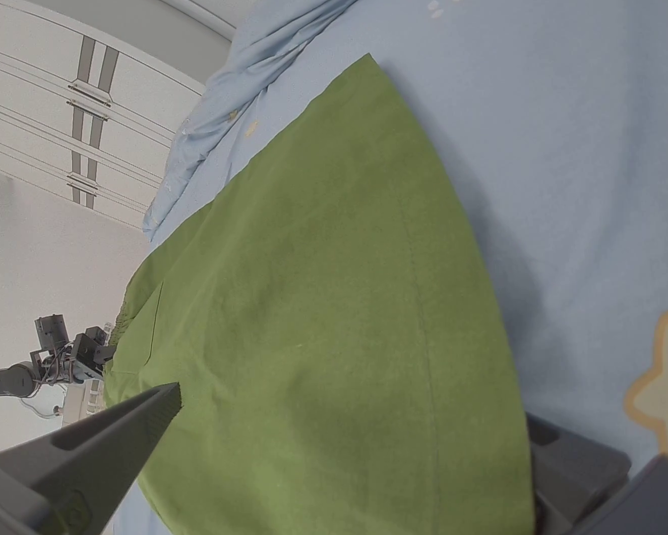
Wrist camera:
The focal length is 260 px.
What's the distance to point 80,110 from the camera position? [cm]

77.5

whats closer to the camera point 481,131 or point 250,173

point 481,131

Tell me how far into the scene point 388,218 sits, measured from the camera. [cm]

9.6

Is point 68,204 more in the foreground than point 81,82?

no

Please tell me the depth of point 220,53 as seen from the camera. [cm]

90.8

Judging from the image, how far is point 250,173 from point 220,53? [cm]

123.8

